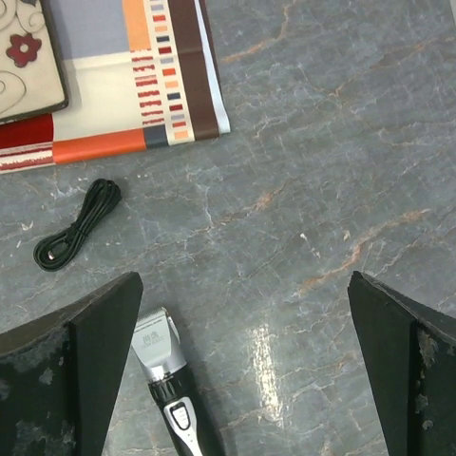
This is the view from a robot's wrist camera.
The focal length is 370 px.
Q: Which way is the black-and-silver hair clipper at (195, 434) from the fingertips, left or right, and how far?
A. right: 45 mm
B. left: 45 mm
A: B. left: 45 mm
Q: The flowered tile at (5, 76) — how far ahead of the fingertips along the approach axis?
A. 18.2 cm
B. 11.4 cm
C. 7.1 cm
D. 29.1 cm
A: D. 29.1 cm
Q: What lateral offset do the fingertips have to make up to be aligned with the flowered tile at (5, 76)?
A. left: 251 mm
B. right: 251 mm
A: A. left: 251 mm
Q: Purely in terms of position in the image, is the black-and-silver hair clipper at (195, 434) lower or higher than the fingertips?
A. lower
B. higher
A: A. lower
